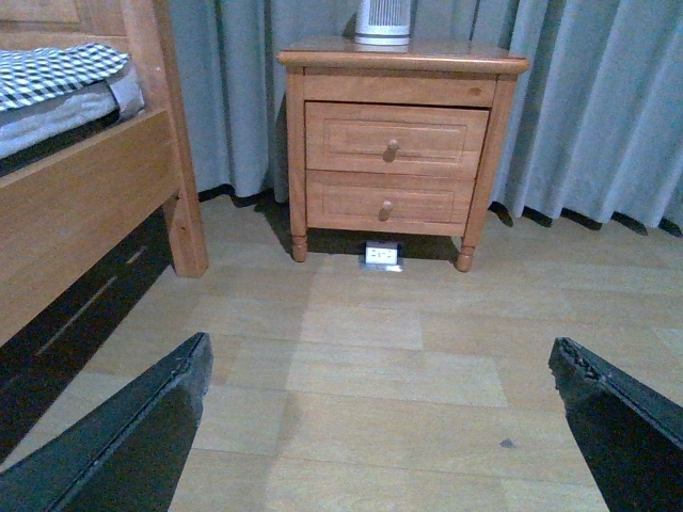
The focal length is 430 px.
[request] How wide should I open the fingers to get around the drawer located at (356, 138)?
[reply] around 139 millimetres
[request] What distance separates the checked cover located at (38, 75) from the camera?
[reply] around 574 millimetres
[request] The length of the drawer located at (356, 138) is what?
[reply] around 365 millimetres
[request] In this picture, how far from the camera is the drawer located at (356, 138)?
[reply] around 898 millimetres
